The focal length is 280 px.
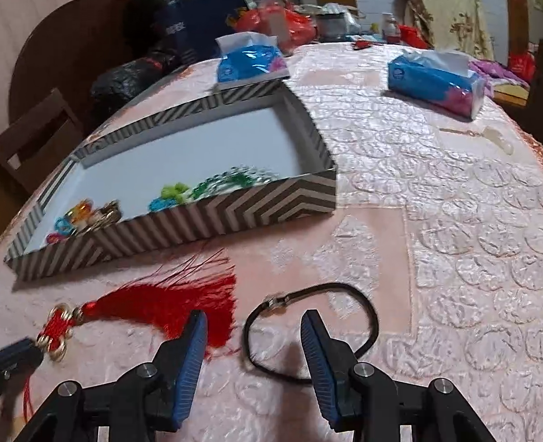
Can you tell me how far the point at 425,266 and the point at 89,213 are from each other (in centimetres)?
31.7

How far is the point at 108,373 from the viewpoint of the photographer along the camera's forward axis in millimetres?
130

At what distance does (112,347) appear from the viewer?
0.470 ft

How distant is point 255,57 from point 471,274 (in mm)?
472

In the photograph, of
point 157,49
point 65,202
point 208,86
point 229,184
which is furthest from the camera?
point 157,49

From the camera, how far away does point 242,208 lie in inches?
7.01

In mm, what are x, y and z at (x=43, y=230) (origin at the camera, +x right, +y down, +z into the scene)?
(-278, 4, 254)

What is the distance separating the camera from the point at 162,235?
7.31 inches

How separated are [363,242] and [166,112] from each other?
0.31 m

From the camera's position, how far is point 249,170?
9.75 inches

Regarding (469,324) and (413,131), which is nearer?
(469,324)

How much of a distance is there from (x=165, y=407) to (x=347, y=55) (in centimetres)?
70.0

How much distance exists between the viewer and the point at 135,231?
179 millimetres

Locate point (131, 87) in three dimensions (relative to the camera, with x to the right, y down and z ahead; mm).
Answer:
(-468, -476, 785)

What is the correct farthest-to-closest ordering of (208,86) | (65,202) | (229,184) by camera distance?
(208,86) > (65,202) > (229,184)

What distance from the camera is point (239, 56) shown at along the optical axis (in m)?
0.44

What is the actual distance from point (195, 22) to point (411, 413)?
0.99m

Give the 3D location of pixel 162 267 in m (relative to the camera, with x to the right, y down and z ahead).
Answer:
(-0.078, 0.033, 0.185)

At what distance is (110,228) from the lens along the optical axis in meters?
0.17

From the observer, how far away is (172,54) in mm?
1035

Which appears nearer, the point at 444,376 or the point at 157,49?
the point at 444,376

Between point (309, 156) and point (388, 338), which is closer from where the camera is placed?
point (388, 338)

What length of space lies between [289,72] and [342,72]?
0.326 feet
